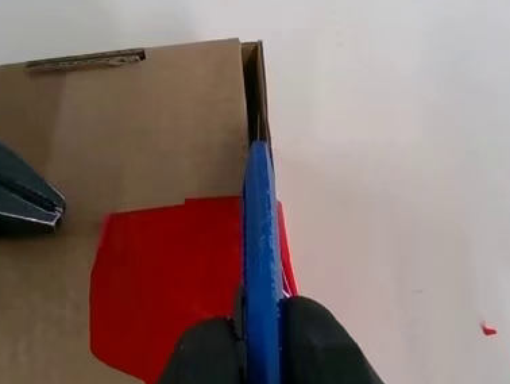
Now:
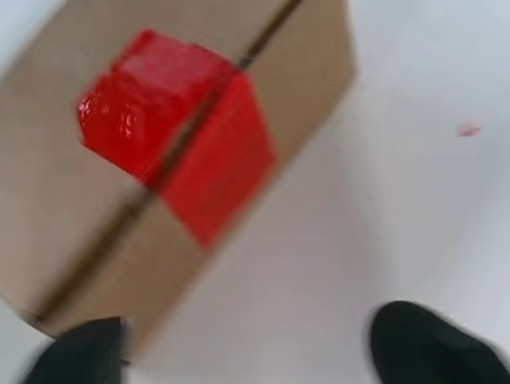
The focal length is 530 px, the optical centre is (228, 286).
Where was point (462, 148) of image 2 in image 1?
[483, 351]
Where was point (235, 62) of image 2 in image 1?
moved
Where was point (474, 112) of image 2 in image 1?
[489, 307]
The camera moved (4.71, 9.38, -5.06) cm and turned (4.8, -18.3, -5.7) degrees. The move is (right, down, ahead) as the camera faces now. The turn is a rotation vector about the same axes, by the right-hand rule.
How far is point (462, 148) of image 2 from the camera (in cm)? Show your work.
Match in image 1: (483, 351)
Lens distortion: small
Corrected for the turn = (483, 351) rotated by (-4.8, 18.3, 5.7) degrees = (734, 461)
Disparity in y = 461 − 148 = 313 px
Pixels from centre = 461 − 286 = 175 px
Depth = (focal length × move down − pixels from centre × move ahead) / disparity = (530 × 9.38 − 175 × (-5.06)) / 313 = (4971.4 − (-885.5)) / 313 = 5856.9 / 313 = 18.7 cm
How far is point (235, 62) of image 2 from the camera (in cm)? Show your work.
Match in image 1: it moved, so can't triangulate
Depth by eye ≈ 15.2 cm
